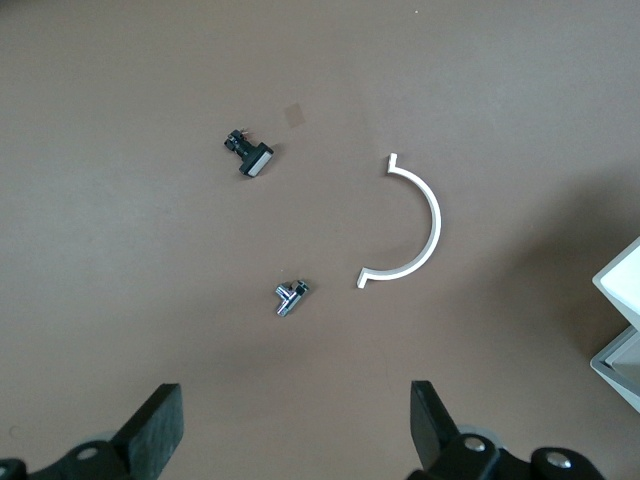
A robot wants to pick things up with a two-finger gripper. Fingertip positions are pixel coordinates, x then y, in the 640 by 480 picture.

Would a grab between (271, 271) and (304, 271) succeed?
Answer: No

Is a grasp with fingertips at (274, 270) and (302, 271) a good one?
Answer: No

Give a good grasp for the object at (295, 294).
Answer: [[267, 286], [309, 303]]

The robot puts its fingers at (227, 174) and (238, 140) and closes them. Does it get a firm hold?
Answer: No

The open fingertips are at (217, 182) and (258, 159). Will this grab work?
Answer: No

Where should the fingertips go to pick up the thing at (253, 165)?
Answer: [[234, 171], [256, 138]]

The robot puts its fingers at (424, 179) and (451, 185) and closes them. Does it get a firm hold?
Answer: No

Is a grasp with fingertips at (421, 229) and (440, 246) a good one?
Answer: Yes

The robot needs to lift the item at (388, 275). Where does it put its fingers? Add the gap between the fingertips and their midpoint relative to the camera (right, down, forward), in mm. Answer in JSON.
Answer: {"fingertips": [[422, 232], [442, 238]], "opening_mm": 31, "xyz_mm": [156, -12, 551]}

